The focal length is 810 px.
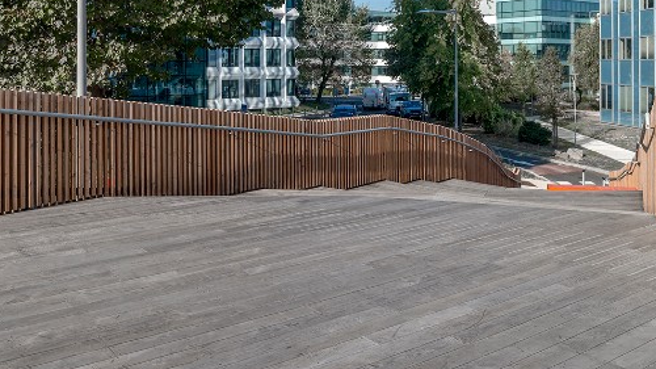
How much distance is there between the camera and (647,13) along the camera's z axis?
53165 millimetres

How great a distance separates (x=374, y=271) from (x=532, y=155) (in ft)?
150

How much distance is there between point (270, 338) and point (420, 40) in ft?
180

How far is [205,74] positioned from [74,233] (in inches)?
2222

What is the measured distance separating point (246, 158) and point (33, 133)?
4537 mm

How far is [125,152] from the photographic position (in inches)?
450

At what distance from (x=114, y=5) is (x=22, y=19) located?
2.00 meters

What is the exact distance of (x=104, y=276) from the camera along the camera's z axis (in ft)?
22.3

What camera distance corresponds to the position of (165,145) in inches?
476

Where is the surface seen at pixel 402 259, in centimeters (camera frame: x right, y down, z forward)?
(73, 73, 791)

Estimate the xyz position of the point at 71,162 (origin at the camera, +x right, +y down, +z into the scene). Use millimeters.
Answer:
(-3357, -292, 10552)

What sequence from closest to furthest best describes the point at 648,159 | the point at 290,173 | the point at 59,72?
the point at 648,159, the point at 290,173, the point at 59,72

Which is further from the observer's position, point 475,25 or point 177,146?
point 475,25

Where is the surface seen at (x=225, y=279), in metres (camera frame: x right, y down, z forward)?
(-0.89, 0.81, 6.95)

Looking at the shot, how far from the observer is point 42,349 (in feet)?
17.0

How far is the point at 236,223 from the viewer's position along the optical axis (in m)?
9.44

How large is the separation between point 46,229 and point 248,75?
207ft

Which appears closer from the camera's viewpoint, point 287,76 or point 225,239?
point 225,239

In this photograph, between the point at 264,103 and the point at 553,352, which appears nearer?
the point at 553,352

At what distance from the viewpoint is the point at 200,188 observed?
12767mm

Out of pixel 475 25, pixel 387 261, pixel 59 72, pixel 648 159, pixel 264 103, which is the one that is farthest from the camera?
pixel 264 103

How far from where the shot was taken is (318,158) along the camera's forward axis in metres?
16.3

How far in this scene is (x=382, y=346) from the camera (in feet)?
18.1
